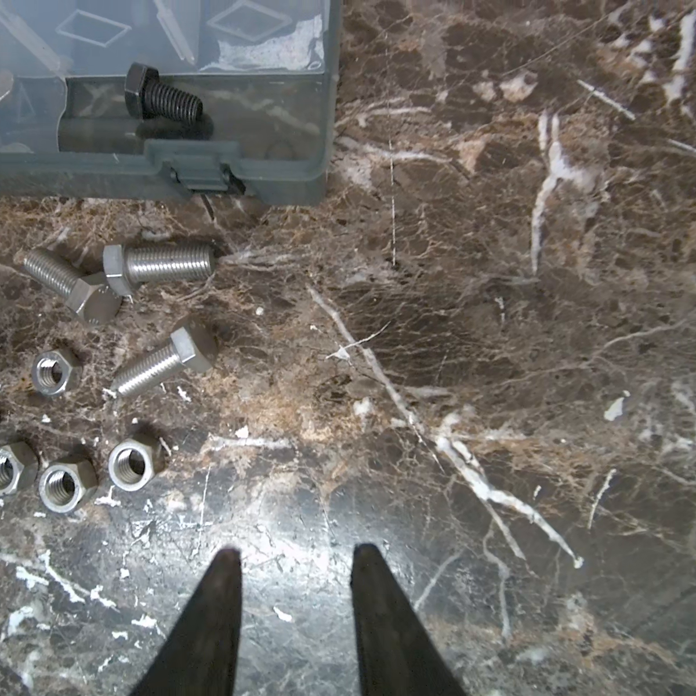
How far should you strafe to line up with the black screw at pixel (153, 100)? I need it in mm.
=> Around 71 millimetres left.
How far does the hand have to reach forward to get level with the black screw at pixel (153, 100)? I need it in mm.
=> Still 156 millimetres.
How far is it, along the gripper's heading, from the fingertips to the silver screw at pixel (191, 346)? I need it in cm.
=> Around 9.7 centimetres forward.
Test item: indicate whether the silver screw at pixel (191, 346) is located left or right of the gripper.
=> The answer is left.
